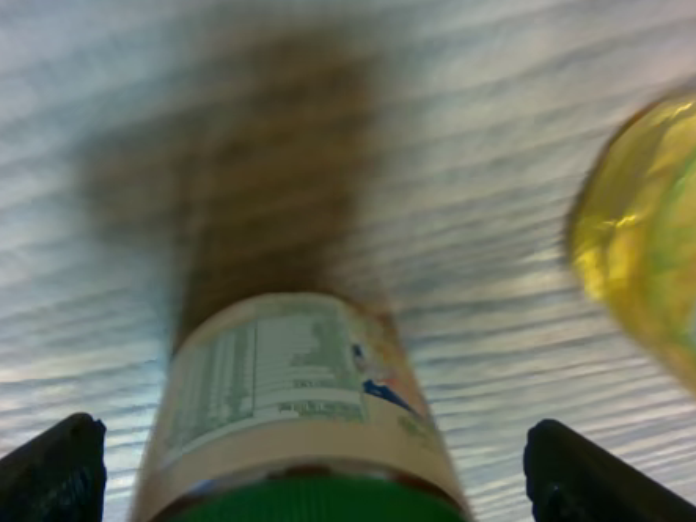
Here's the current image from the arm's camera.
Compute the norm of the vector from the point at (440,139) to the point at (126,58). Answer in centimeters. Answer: 7.1 centimetres
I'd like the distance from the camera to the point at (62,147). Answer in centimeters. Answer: 10.7 centimetres
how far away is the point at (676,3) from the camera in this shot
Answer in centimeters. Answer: 11.5 centimetres
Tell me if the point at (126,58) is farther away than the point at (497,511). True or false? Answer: false
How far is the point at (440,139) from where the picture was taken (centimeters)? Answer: 12.0 centimetres
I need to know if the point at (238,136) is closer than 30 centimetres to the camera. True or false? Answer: true
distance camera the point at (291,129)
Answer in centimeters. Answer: 11.4 centimetres
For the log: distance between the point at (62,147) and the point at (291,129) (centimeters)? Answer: 5.0 centimetres
